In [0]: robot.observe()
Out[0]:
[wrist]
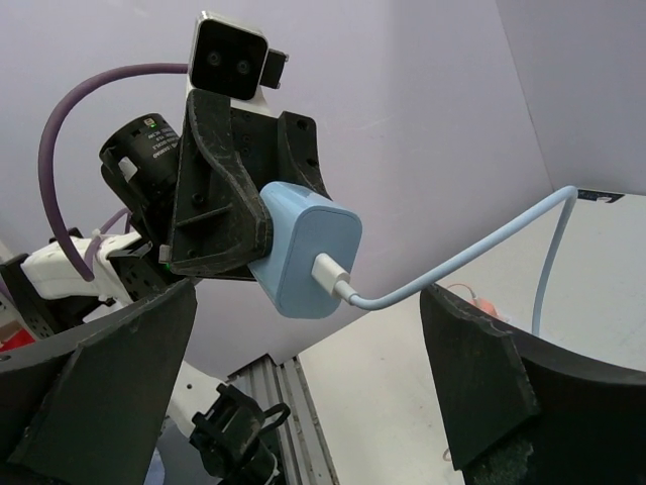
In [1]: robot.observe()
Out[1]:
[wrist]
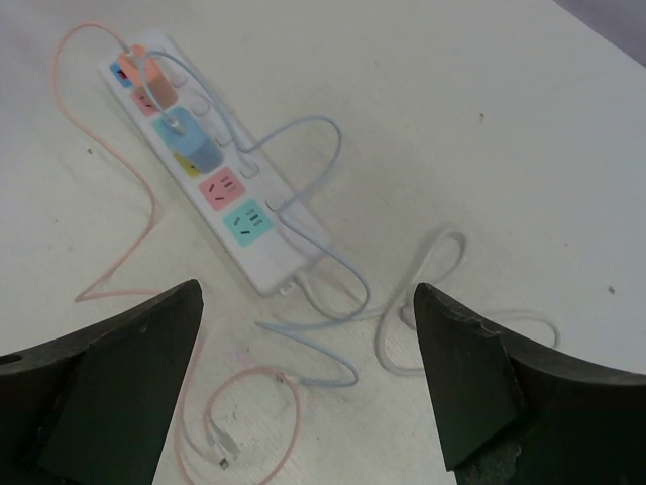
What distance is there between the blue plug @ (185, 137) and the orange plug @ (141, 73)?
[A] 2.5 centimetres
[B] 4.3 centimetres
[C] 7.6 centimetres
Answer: C
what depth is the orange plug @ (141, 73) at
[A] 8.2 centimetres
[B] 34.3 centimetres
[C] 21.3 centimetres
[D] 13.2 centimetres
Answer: B
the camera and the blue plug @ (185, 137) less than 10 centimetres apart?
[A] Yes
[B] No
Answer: B
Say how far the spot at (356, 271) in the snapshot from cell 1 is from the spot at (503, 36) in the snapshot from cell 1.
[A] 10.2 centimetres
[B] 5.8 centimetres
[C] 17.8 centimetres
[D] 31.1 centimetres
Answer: D
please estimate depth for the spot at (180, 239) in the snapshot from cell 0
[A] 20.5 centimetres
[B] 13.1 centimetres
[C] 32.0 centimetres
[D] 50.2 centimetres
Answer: A
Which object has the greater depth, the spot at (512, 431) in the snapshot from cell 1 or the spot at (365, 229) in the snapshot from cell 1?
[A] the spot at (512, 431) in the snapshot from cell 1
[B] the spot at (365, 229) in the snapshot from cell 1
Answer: B
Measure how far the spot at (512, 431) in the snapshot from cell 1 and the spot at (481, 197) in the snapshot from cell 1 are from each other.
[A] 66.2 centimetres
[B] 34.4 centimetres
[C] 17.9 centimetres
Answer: B
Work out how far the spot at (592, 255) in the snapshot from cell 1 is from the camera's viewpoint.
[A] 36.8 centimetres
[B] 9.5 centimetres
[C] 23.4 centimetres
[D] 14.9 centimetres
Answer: A
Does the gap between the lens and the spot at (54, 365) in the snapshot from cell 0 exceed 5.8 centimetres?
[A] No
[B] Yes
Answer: B
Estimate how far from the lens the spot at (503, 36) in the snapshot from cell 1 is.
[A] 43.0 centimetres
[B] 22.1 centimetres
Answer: A
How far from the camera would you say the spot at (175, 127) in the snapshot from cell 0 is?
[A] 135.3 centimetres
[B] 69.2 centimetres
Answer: B
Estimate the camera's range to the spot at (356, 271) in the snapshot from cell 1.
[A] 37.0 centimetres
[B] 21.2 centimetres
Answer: A
